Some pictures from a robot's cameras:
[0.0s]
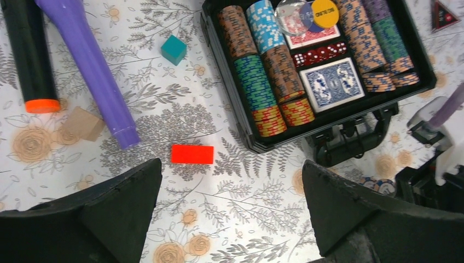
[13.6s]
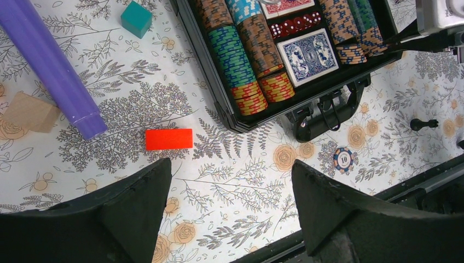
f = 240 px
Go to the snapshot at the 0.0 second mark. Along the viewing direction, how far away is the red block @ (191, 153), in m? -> 0.306
